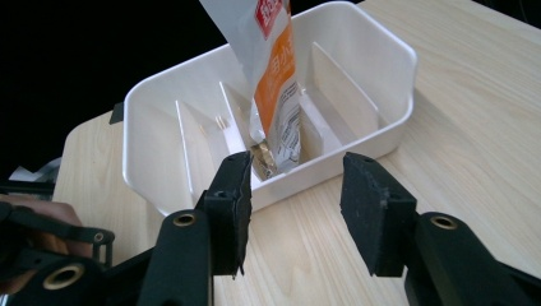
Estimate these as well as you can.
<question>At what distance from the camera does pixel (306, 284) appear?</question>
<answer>Approx. 8 inches</answer>
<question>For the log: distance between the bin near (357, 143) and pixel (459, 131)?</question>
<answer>Approx. 4 inches</answer>
